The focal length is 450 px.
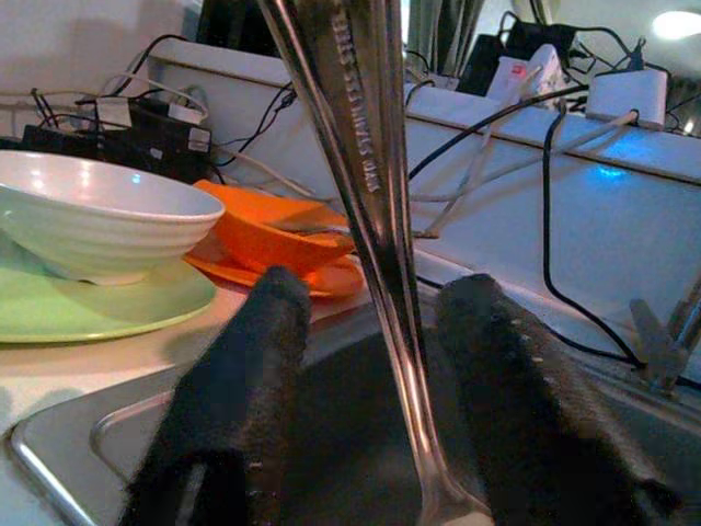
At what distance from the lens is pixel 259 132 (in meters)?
0.68

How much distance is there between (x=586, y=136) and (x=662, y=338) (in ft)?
0.65

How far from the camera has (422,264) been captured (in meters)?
0.55

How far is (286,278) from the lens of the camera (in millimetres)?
101

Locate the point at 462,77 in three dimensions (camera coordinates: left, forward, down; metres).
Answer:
(-0.149, 0.567, -0.238)

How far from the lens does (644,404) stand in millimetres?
381

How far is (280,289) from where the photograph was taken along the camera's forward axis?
0.307 feet

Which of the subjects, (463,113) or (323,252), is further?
(463,113)

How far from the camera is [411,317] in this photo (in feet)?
0.31

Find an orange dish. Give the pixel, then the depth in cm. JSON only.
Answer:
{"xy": [273, 248], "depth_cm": 38.0}

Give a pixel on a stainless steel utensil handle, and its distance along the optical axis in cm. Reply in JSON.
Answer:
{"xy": [362, 163], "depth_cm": 8.4}

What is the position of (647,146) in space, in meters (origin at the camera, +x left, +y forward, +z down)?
(-0.288, 0.416, -0.109)

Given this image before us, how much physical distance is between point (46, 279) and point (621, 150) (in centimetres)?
50.5

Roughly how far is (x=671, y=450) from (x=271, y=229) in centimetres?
38.5

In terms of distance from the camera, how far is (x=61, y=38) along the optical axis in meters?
0.68

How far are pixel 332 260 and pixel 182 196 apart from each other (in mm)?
146

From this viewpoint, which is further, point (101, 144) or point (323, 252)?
point (101, 144)

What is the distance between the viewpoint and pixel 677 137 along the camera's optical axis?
0.41m

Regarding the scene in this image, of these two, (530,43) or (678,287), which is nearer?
(678,287)
